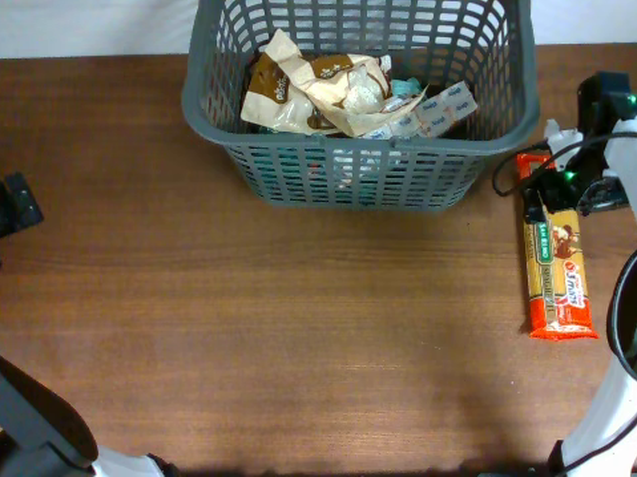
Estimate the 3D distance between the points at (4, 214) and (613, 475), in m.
0.755
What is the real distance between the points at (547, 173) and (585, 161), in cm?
9.3
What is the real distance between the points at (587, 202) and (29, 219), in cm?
72.1
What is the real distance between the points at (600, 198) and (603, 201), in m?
0.005
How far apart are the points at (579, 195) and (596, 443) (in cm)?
32.2
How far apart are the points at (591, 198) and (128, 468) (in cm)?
64.6
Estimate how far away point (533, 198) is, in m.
0.840
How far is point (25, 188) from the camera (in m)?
0.755
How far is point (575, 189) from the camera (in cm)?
79.2
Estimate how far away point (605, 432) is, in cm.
61.2
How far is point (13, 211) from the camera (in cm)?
73.2
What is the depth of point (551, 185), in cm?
82.5
